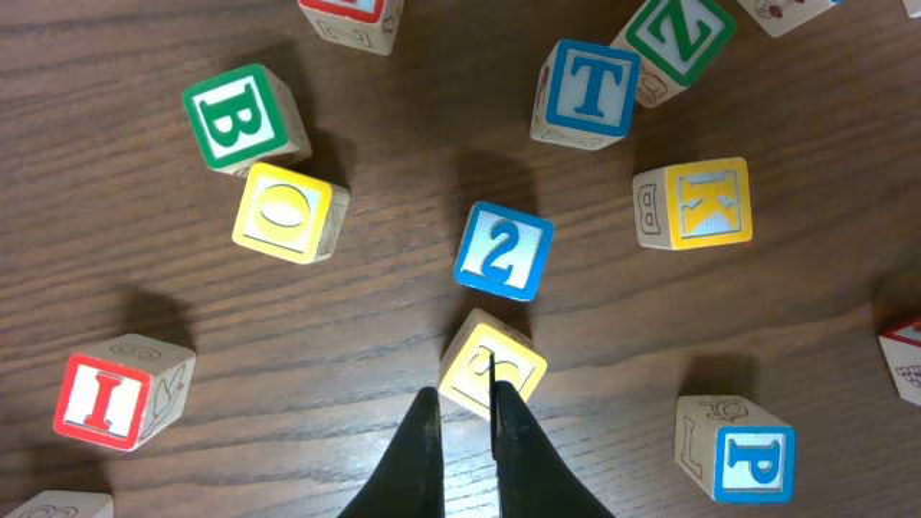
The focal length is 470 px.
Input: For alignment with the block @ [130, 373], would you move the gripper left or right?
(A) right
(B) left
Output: B
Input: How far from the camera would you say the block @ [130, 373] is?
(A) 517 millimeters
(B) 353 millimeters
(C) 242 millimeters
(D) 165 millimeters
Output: D
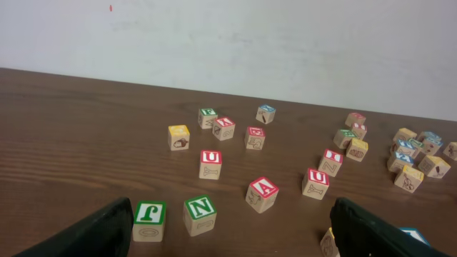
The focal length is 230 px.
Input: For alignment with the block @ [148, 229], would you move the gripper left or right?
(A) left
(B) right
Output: A
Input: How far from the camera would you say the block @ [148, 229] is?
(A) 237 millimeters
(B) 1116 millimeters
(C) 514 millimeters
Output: A
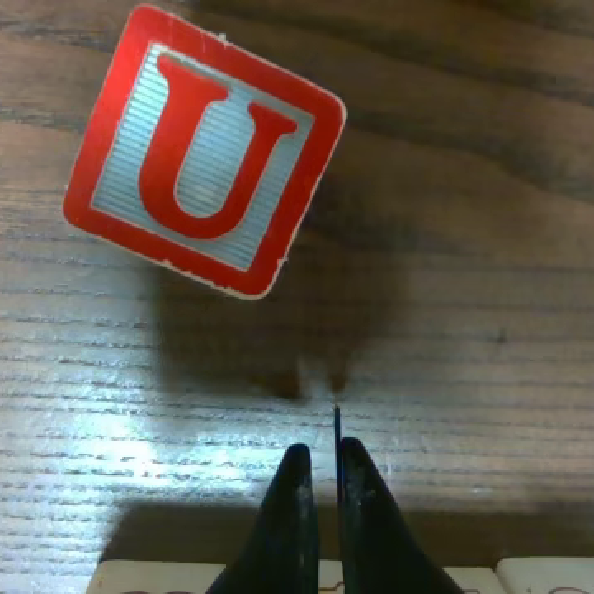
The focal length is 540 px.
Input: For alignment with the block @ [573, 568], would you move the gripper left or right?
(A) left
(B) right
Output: B
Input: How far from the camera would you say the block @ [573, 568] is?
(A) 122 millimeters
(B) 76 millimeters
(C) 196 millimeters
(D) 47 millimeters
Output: A
